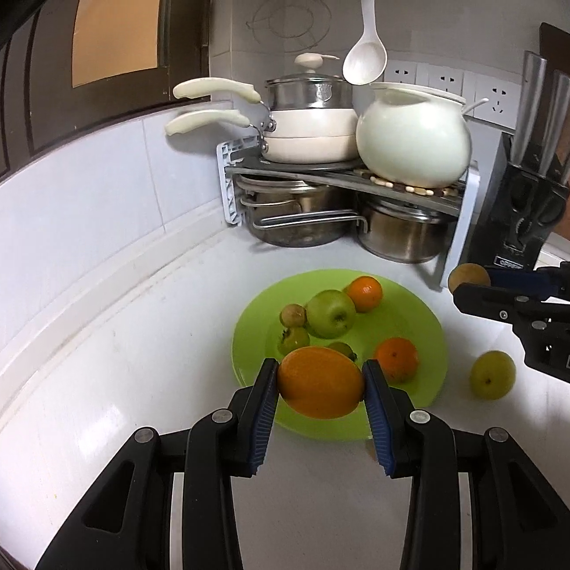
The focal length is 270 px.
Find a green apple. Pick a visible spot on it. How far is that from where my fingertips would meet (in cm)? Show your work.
Where the fingertips would meet: pixel (320, 367), depth ≈ 13.1 cm
Green apple: pixel (330, 314), depth ≈ 26.1 cm
Ahead = object depth - fingertip depth = 26.1 - 13.1 = 13.0 cm
Right of the fingertips ≈ 1.0 cm
Down from the fingertips ≈ -1.8 cm
Distance = √(ahead² + right² + down²) = √(13.0² + 1.0² + (-1.8)²) = 13.2 cm
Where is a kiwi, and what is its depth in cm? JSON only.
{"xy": [467, 276], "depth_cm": 15.1}
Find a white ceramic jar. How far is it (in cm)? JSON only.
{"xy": [413, 136], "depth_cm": 24.8}
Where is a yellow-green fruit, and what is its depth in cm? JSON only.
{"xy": [492, 373], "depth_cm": 20.8}
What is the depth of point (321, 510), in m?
0.16
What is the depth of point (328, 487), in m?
0.17
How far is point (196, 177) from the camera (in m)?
0.40
